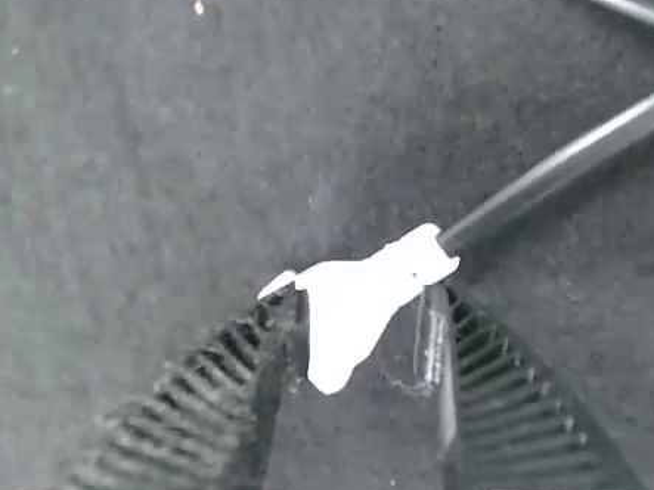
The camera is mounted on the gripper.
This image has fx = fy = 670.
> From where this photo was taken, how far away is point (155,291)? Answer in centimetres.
The depth of point (155,291) is 14.9cm.
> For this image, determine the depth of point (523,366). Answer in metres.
The distance from the camera to point (523,366) is 0.102m.
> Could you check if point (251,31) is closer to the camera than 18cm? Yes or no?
yes
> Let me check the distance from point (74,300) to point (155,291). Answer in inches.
As the crow flies, point (74,300) to point (155,291) is 0.8in.
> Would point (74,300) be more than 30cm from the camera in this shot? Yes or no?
no
